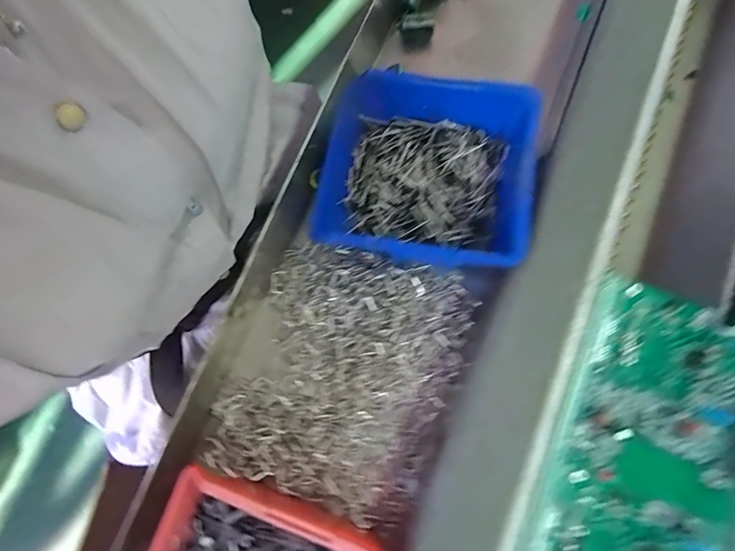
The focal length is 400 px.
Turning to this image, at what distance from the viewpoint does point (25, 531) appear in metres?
0.879

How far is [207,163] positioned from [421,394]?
196mm

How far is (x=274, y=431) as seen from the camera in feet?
0.872

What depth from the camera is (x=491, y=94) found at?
10.00 inches

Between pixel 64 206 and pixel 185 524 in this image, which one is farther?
pixel 185 524

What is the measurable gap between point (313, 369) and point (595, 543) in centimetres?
18.6

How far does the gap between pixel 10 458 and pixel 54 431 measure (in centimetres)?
13.5

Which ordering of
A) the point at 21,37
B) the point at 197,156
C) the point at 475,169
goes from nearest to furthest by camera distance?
1. the point at 21,37
2. the point at 197,156
3. the point at 475,169

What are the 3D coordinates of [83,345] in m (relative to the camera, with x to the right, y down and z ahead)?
(-0.133, 0.033, 0.185)

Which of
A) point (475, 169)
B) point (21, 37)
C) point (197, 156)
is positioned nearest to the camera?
point (21, 37)

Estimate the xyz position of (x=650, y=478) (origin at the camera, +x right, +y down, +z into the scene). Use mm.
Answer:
(151, 108, 210)

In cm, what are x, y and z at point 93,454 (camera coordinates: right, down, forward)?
(-68.3, 44.6, 98.7)

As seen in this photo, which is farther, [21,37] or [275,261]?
[275,261]

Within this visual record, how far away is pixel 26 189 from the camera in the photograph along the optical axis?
0.490ft

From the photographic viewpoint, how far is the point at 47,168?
0.155m

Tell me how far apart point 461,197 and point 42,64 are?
228 millimetres

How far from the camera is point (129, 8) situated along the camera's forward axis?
0.162m

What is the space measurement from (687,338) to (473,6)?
1.063ft

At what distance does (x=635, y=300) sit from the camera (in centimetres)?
23.0

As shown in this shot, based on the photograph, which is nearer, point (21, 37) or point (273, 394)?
point (21, 37)

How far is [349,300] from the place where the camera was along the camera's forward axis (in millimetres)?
272

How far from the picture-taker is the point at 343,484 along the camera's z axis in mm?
258

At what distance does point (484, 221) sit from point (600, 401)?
0.128 meters
